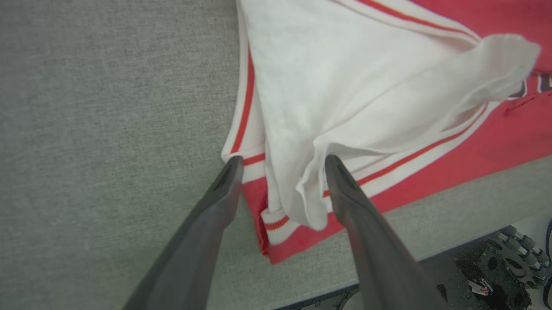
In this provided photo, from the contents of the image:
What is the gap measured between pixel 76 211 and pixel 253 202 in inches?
3.44

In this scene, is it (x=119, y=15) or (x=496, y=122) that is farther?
(x=496, y=122)

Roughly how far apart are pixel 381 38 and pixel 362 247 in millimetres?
110

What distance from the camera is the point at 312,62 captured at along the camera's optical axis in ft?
0.354

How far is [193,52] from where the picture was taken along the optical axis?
4.13 inches

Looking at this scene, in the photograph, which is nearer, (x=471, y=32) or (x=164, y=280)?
(x=164, y=280)

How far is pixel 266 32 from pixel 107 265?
14.3 cm

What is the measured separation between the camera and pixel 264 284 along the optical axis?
121mm

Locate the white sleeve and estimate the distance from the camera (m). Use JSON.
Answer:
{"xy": [366, 86], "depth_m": 0.116}

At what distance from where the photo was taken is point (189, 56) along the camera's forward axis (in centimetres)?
10.5

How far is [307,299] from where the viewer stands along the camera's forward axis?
0.420ft

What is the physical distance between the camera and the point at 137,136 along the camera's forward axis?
4.02 inches

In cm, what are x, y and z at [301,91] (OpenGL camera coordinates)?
(1.3, 2.8, -10.8)

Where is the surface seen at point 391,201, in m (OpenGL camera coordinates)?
(0.072, -0.033, -0.128)

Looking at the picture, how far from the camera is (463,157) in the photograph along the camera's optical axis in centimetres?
13.3

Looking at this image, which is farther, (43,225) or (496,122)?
(496,122)

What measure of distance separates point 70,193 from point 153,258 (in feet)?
0.170

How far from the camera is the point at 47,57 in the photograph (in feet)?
0.309
